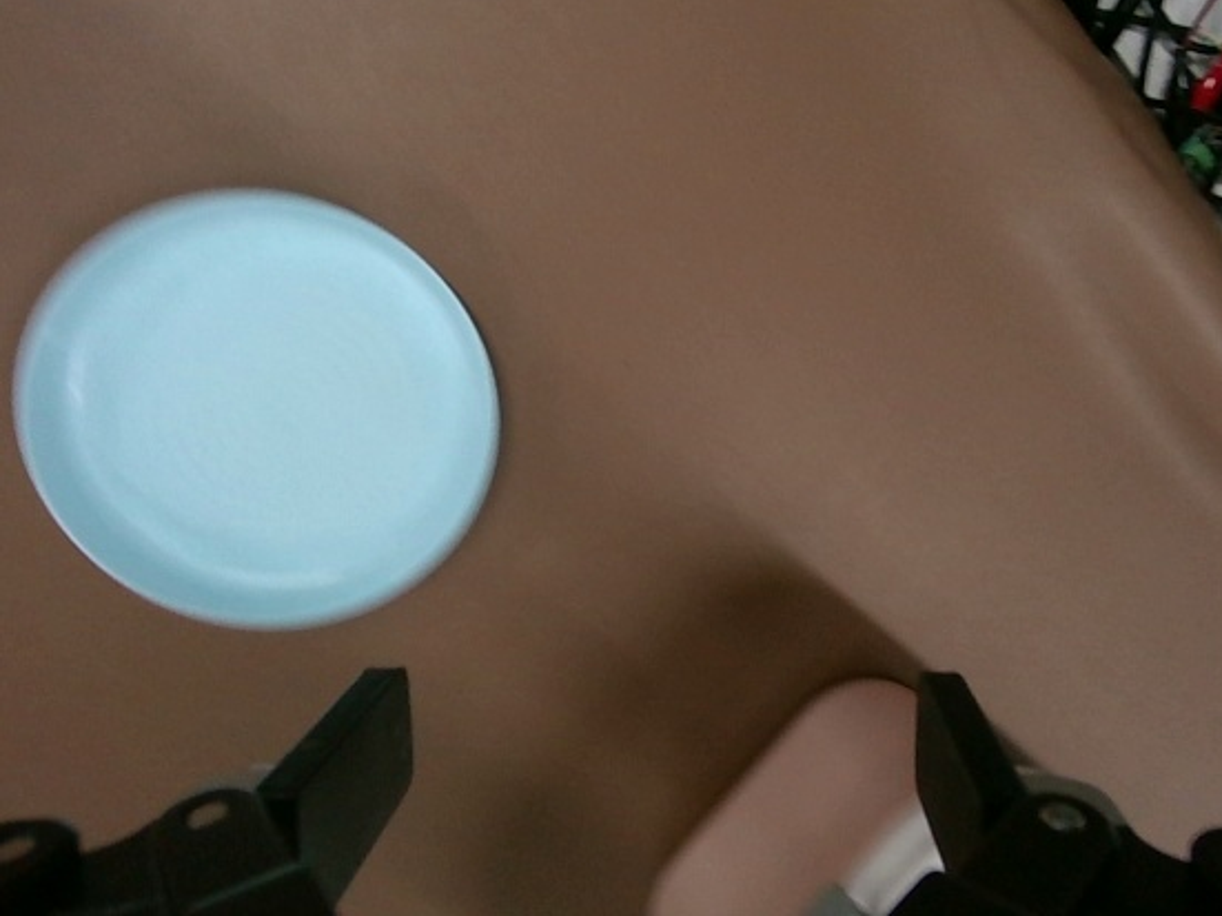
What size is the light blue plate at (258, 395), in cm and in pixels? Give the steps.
Real span ≈ 18.9 cm
Edge pixels: (256, 191), (256, 626)
Span in pixels = 626 - 191 = 435 px
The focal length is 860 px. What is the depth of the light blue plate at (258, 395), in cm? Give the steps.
Distance = focal length * real span / span in pixels = 860 * 18.9 / 435 = 37.4 cm
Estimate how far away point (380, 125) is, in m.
0.372
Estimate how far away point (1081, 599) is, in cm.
50.7
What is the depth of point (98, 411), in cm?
35.9
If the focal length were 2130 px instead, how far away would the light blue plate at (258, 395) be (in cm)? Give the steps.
Distance = focal length * real span / span in pixels = 2130 * 18.9 / 435 = 92.5 cm
